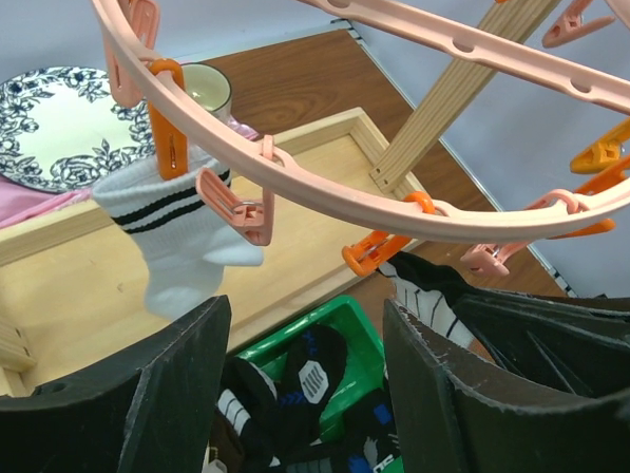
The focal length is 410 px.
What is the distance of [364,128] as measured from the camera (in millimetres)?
662

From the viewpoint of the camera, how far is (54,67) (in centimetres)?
59.0

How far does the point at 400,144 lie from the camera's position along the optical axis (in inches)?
22.88

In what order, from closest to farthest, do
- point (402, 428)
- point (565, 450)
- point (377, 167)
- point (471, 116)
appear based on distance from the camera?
point (565, 450)
point (402, 428)
point (377, 167)
point (471, 116)

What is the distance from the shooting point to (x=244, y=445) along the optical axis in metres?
0.38

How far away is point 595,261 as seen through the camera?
2.187 feet

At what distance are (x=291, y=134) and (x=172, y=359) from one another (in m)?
0.55

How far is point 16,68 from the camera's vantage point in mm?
573

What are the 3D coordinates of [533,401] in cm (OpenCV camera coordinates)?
(3.3, 2.5, 6.0)

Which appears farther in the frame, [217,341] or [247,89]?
[247,89]

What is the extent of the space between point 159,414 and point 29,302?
0.47 meters

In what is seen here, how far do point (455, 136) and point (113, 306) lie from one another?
0.66 m

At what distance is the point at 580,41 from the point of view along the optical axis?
555mm

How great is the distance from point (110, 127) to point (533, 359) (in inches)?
23.21

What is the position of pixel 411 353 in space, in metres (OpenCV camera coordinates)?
(0.023, 0.028, 0.099)

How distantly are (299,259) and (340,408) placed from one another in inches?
7.86

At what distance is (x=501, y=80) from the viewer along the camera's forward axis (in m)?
0.67

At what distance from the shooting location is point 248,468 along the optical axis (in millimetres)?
369

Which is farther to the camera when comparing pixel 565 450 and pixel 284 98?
pixel 284 98

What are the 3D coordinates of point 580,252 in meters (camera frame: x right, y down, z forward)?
(0.453, 0.028, 0.681)

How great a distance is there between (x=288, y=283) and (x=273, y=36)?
0.50 meters

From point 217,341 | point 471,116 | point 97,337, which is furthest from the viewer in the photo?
point 471,116
